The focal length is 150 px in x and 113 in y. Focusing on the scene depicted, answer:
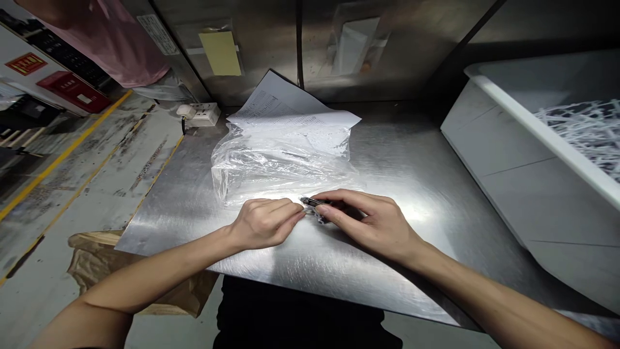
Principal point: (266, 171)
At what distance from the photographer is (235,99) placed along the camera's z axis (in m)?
0.466

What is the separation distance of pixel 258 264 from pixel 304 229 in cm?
10.8

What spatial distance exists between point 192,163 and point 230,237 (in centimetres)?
26.3

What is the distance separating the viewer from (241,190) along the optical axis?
326 millimetres

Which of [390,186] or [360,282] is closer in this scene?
[360,282]

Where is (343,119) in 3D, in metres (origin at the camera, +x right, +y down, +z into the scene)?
(0.192, -0.172, 0.375)

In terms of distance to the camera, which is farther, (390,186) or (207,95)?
(207,95)

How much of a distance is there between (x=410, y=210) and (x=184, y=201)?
439mm

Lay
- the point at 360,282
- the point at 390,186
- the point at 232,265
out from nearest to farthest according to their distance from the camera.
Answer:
the point at 360,282 < the point at 232,265 < the point at 390,186

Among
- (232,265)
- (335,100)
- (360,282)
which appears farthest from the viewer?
(335,100)

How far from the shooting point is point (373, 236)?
17.0cm

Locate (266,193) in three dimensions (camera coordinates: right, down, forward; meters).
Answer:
(-0.001, 0.057, 0.310)

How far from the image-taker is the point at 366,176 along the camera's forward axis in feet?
0.971

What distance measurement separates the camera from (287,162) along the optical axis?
0.338 meters

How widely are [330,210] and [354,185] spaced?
11.1 centimetres

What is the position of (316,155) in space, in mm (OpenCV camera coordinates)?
(112, -51, 338)

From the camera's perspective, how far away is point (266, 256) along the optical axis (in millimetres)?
252

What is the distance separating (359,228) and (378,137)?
0.288 metres

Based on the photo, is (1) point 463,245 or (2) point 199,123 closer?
(1) point 463,245

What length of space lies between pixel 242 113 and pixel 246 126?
7.9cm

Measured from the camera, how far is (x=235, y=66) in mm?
335

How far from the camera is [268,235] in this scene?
21.1 centimetres

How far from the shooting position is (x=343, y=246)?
244 mm
